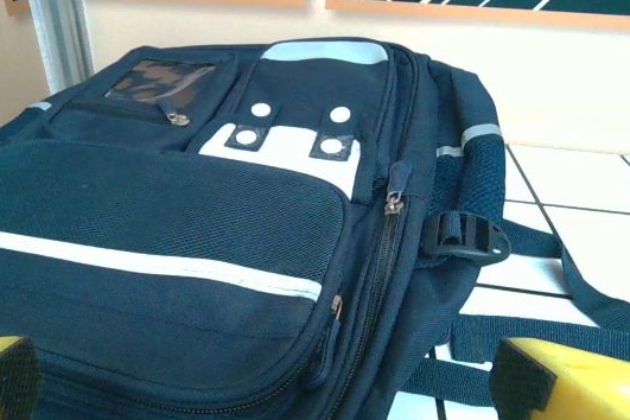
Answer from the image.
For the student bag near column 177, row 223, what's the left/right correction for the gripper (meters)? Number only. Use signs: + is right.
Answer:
-0.041
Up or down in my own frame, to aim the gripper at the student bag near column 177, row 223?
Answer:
down
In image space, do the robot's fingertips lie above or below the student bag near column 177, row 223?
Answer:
below
